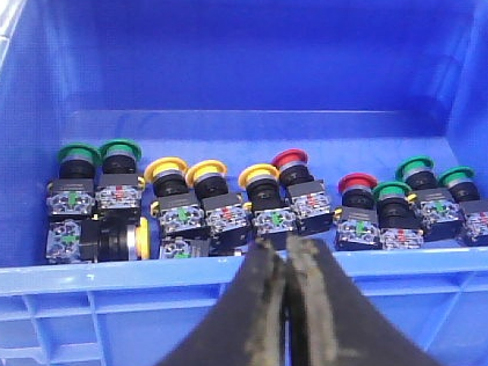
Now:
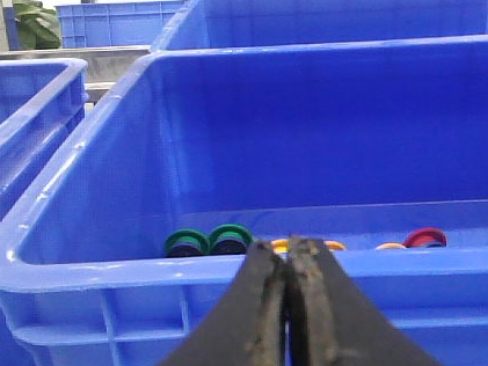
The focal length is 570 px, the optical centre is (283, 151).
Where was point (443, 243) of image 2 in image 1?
[306, 166]
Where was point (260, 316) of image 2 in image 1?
on the gripper
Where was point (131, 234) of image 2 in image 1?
[28, 164]
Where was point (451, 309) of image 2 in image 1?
hidden
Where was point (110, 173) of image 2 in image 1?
[7, 122]
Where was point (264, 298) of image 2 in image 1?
on the gripper
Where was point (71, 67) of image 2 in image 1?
out of view
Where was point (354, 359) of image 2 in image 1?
on the gripper
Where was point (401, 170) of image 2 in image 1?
[279, 84]
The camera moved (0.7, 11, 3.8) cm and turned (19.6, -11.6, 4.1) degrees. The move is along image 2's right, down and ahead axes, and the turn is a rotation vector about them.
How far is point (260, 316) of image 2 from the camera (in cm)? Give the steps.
In image 1: it moves with the camera, so can't triangulate
Estimated depth ~ 8.2 cm
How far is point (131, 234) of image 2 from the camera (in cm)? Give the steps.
In image 1: (28, 164)
Lens distortion: small
Corrected for the turn = (28, 164) rotated by (-19.6, 11.6, -4.1) degrees = (153, 376)
Parallax in y = 376 - 234 = 142 px
Pixels from centre = 376 - 151 = 225 px
Depth = (focal length * move down - pixels from centre * move ahead) / parallax = (570 * 11 - 225 * 3.8) / 142 = (6270 - 855) / 142 = 5415 / 142 = 38.1 cm
